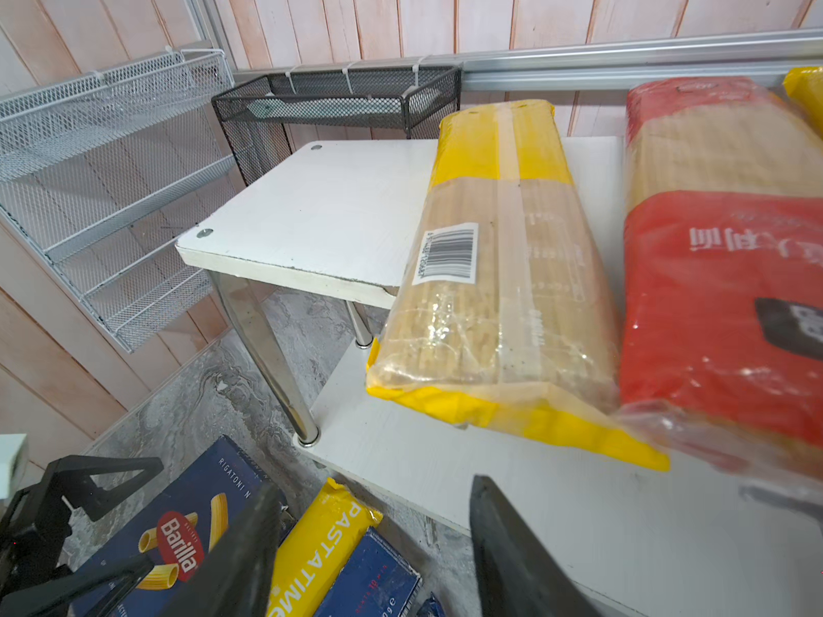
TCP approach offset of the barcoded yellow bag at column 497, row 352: 1.1 inches
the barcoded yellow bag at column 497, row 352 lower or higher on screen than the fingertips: higher
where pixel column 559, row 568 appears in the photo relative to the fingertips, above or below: below
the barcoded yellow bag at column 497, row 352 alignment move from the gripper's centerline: right by 1.7 inches / up by 1.0 inches
